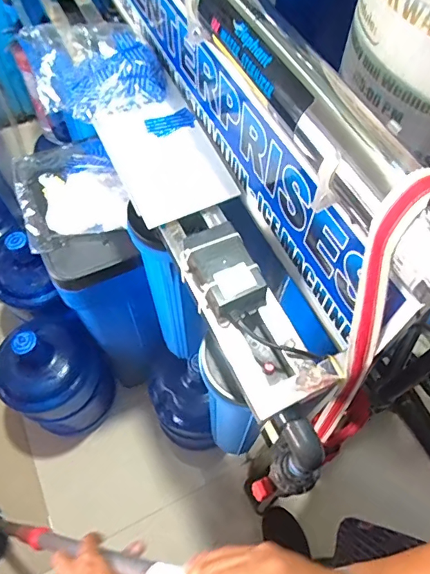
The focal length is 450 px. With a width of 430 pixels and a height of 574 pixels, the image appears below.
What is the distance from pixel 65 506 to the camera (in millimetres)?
1380

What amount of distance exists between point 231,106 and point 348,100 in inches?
7.79

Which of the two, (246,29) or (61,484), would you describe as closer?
(246,29)

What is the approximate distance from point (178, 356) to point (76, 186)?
0.455 metres

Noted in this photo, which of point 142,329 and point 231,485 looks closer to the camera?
point 142,329

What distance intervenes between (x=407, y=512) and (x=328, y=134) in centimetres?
128.3

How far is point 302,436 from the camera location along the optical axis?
0.491m

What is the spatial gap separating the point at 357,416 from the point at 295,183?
490mm

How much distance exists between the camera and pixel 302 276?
0.524 meters

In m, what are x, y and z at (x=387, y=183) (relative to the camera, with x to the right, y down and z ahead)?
(0.126, -0.076, 0.326)

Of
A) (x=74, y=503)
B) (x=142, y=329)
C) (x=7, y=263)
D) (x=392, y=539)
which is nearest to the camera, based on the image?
(x=392, y=539)

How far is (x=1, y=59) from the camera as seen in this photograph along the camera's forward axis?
5.553ft

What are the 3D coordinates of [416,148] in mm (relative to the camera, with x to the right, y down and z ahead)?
(187, -129, 412)

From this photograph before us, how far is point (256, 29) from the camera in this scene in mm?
397

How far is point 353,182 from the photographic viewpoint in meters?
0.343

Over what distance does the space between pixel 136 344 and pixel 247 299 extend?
2.182ft

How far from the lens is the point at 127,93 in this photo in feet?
2.066

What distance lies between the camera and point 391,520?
1.282 meters

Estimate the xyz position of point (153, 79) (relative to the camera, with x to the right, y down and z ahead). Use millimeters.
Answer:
(-89, -300, 650)

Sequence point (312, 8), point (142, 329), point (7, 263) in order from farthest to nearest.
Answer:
1. point (7, 263)
2. point (142, 329)
3. point (312, 8)

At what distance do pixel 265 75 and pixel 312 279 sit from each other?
21.9cm

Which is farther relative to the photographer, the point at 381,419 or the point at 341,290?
the point at 381,419

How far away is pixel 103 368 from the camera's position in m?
1.348
